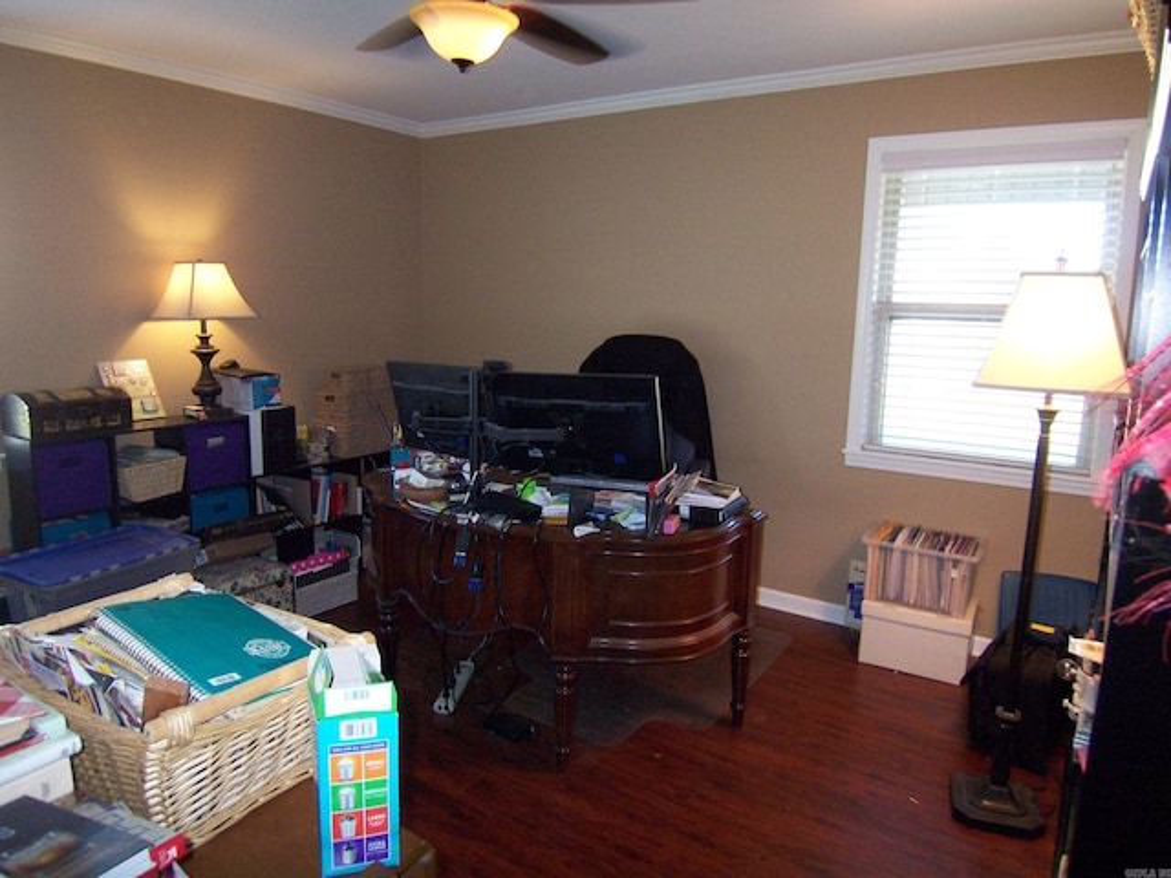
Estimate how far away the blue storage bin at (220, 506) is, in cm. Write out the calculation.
Opposite edges: (188, 514), (251, 503)
Physical size ≈ 28.2 cm
Apparent size = sqrt((251 - 188)^2 + (514 - 503)^2) = 64 px
Focal length ≈ 790 px
Distance from the camera = focal length * physical size / apparent size = 790 * 28.2 / 64 = 348.1 cm
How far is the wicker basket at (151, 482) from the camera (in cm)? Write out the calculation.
Opposite edges: (118, 483), (185, 475)
Physical size ≈ 26.9 cm
Apparent size = sqrt((185 - 118)^2 + (483 - 475)^2) = 67 px
Distance from the camera = focal length * physical size / apparent size = 790 * 26.9 / 67 = 317.2 cm
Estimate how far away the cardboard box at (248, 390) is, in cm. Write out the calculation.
Opposite edges: (221, 390), (281, 390)
Physical size ≈ 27.2 cm
Apparent size = 281 - 221 = 60 px
Distance from the camera = focal length * physical size / apparent size = 790 * 27.2 / 60 = 358.1 cm
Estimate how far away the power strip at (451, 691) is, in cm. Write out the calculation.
Opposite edges: (469, 659), (439, 715)
Physical size ≈ 23.3 cm
Apparent size = sqrt((469 - 439)^2 + (715 - 659)^2) = 64 px
Distance from the camera = focal length * physical size / apparent size = 790 * 23.3 / 64 = 287.6 cm
